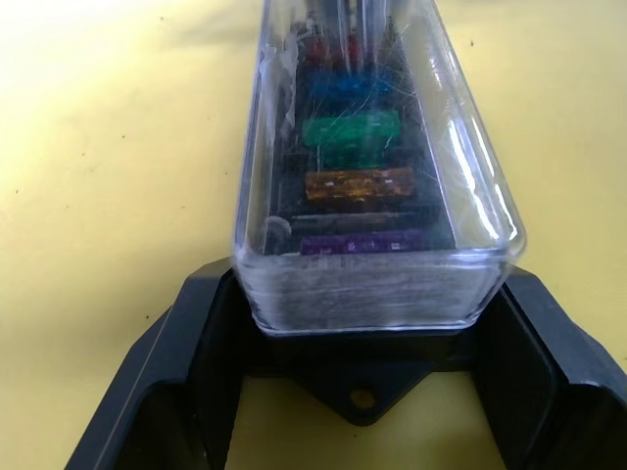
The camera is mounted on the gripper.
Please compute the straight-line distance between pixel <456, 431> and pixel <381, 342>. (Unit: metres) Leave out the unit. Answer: 0.033
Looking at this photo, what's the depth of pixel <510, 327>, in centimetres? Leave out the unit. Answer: 6.6
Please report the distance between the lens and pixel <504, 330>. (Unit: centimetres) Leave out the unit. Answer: 6.8
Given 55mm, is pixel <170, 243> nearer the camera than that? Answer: no
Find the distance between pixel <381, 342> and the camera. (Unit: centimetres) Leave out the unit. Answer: 7.0
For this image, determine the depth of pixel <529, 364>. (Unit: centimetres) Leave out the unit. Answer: 6.2
